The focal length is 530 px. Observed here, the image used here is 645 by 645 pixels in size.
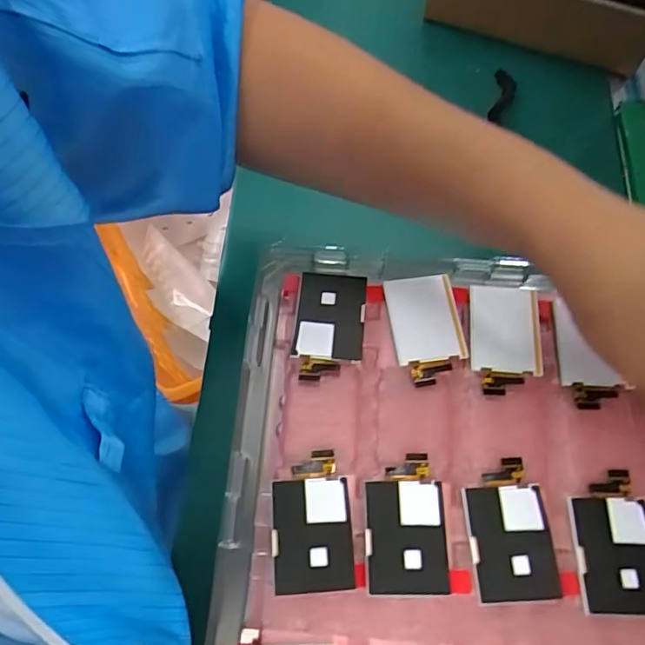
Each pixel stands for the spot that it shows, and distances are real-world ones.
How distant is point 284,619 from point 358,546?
0.043 meters

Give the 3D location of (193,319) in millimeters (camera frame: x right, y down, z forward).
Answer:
(-216, -5, 884)

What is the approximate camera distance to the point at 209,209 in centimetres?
26.2

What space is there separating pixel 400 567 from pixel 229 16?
237 mm

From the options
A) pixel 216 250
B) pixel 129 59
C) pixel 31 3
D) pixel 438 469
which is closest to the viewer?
pixel 31 3

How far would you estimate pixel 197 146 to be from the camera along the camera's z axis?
22.6 cm

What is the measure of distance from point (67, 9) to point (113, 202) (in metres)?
0.098

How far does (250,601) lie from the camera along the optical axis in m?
0.228

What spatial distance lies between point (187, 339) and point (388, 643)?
696 millimetres

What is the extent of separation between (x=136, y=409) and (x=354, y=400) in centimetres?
12.3

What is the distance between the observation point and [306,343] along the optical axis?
0.262 metres

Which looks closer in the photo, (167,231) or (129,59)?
(129,59)

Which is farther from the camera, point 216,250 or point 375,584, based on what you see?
point 216,250

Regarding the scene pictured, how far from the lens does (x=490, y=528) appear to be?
23.0 cm

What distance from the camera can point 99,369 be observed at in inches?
10.08

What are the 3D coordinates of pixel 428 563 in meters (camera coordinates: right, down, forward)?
(0.045, 0.102, 0.225)

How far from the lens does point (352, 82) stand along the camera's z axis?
0.684 feet

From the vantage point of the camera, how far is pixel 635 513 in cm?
23.0

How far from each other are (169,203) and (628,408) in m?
0.240

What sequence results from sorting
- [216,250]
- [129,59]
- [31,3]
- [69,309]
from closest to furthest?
[31,3] → [129,59] → [69,309] → [216,250]

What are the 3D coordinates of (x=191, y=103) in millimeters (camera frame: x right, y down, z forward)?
(-52, -86, 209)

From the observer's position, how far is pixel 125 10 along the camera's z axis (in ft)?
0.619

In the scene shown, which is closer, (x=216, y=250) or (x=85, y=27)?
(x=85, y=27)
